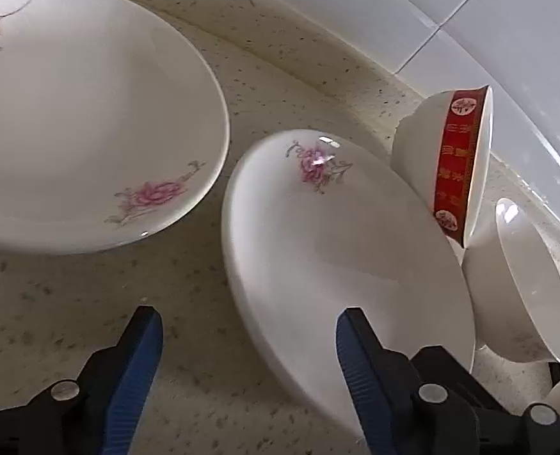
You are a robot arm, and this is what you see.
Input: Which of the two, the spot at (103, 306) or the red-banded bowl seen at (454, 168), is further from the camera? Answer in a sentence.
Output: It would be the red-banded bowl seen at (454, 168).
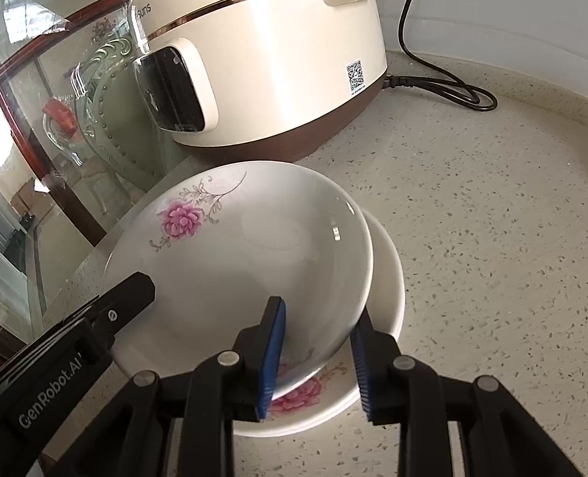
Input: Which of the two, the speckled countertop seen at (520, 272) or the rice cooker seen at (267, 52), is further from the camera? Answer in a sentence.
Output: It would be the rice cooker.
